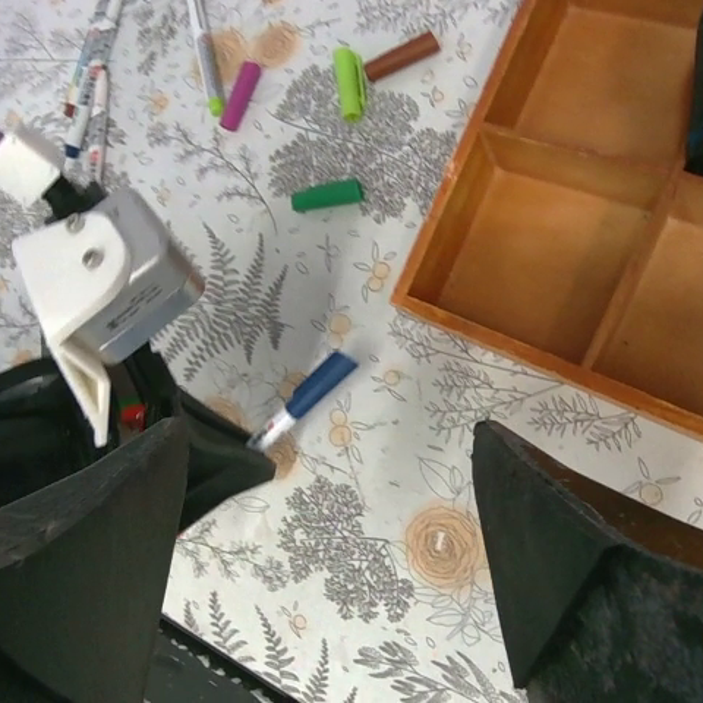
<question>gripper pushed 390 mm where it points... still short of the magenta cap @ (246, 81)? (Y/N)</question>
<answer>N.</answer>
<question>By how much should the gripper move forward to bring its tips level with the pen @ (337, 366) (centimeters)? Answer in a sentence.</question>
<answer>The forward offset of the pen @ (337, 366) from the gripper's fingertips along the gripper's axis is 11 cm.</answer>
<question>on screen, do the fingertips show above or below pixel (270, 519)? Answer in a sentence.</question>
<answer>The fingertips appear above pixel (270, 519) in the picture.</answer>
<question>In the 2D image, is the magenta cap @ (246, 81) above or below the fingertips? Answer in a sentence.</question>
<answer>In the 2D image, the magenta cap @ (246, 81) is above the fingertips.</answer>
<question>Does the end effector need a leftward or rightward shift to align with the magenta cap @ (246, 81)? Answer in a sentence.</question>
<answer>To reach the magenta cap @ (246, 81), the hand has to go left.</answer>
